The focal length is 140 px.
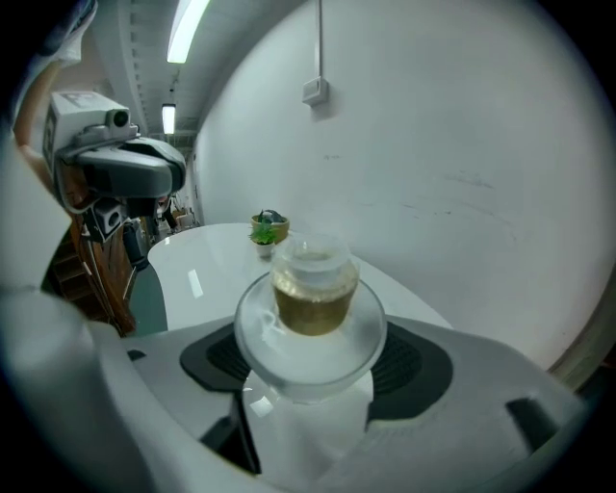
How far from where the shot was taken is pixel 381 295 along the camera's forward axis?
297mm

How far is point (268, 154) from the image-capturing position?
690 millimetres

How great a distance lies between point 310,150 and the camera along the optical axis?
0.51 meters

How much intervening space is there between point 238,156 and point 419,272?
1278 mm

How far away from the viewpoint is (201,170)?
2077 millimetres

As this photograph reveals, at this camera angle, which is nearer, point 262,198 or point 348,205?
point 348,205

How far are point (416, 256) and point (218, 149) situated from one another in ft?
6.25

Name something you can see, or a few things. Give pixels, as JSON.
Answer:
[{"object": "container", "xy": [312, 289]}]

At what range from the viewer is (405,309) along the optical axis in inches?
9.92

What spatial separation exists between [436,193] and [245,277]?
1.754 ft

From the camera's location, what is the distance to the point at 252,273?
1.217 ft

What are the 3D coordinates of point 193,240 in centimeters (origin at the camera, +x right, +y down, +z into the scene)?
(-54.4, -1.6, 57.8)

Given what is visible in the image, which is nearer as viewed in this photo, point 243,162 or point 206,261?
point 206,261

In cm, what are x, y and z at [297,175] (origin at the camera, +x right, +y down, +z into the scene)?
(-5.0, -29.1, 58.6)

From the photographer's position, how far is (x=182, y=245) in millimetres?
525

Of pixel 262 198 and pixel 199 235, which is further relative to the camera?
pixel 262 198

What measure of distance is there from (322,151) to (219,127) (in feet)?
4.87

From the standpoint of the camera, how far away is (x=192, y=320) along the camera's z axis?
0.707 ft
